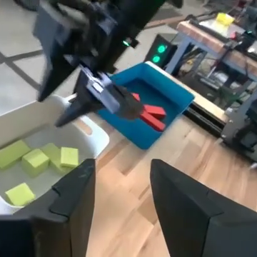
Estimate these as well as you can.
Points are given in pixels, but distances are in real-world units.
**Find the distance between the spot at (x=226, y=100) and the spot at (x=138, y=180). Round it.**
The distance of the spot at (x=226, y=100) from the spot at (x=138, y=180) is about 245 centimeters.

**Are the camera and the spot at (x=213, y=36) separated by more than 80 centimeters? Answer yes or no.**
yes

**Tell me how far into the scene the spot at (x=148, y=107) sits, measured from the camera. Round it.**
From where the picture was taken, the spot at (x=148, y=107) is about 62 centimeters away.

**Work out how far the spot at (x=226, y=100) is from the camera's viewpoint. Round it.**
The distance from the camera to the spot at (x=226, y=100) comes out to 263 centimeters.

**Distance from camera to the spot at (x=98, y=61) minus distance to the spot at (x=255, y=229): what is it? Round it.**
With the spot at (x=255, y=229) set to zero depth, the spot at (x=98, y=61) sits at 22 centimeters.

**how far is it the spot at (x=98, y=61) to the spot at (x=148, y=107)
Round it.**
The real-world distance between the spot at (x=98, y=61) and the spot at (x=148, y=107) is approximately 37 centimeters.

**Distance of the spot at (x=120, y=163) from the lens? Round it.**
The distance from the camera to the spot at (x=120, y=163) comes out to 46 centimeters.

